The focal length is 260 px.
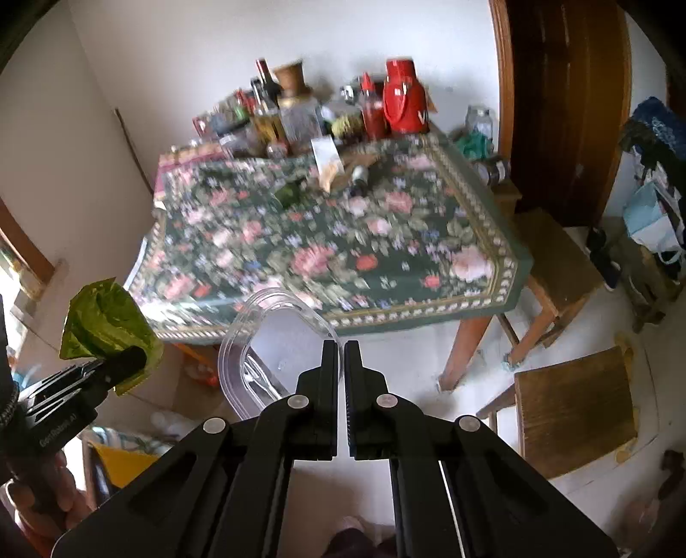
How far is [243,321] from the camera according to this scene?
149 mm

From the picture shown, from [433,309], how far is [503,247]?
126 mm

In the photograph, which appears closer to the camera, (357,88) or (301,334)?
(301,334)

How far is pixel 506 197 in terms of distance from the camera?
0.734 m

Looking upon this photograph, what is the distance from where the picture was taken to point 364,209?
39.8cm

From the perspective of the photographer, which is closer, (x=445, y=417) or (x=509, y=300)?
(x=509, y=300)

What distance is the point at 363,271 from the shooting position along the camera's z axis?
32.1 centimetres

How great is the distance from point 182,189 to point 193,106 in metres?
0.465

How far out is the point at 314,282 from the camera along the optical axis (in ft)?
1.085

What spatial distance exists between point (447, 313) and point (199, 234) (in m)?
0.488

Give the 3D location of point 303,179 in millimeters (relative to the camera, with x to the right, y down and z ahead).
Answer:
(-59, -199, 473)

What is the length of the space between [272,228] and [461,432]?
41.5 cm

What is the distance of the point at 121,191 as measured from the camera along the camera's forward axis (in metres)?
0.794

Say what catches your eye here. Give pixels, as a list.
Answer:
- clear plastic container (266,343)

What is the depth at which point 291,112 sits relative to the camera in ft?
1.779

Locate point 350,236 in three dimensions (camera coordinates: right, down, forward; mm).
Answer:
(22, -67, 366)

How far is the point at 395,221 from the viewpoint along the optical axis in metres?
0.363

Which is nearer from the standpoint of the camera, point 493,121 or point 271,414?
point 271,414
